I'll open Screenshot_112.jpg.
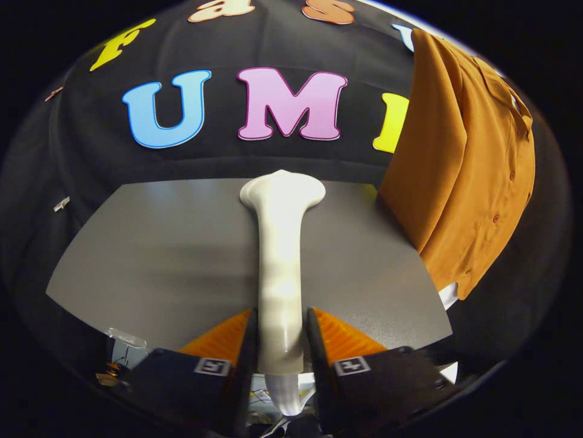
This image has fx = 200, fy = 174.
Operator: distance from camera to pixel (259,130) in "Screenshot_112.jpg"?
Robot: 58.6 centimetres.
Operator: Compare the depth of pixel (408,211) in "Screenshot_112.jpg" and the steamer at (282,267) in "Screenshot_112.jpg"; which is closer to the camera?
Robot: The steamer at (282,267) in "Screenshot_112.jpg".
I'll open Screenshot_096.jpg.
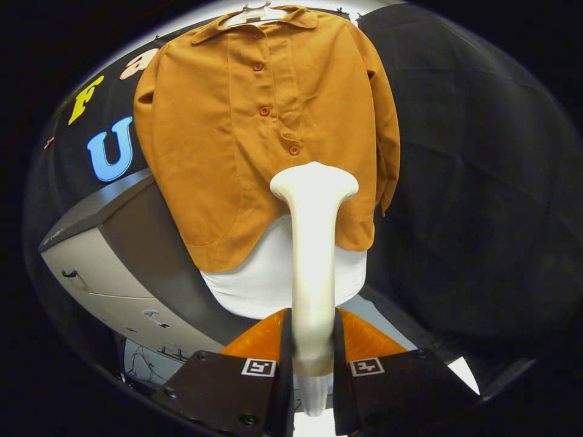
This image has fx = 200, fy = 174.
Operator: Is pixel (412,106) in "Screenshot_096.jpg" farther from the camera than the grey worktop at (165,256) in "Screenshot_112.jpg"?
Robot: Yep.
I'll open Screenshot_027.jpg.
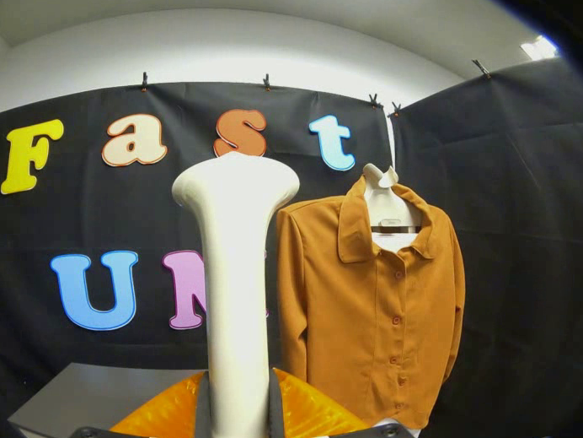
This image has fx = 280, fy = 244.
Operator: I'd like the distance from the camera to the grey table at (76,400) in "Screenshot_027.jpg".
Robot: 27.9 centimetres.
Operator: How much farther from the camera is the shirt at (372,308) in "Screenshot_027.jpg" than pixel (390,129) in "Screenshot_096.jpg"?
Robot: 15.0 centimetres.
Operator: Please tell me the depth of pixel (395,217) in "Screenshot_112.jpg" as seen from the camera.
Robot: 27.2 centimetres.
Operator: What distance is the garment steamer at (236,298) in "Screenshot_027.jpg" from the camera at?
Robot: 12.7 centimetres.
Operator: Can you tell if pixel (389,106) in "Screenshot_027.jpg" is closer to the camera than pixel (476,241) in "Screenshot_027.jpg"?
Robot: Nope.
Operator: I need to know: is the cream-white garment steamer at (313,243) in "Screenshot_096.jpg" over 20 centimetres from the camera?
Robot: Nope.
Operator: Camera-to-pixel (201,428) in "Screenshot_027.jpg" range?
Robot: 6.5 centimetres.
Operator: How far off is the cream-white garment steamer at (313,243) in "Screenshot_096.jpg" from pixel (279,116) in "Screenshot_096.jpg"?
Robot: 23.0 centimetres.
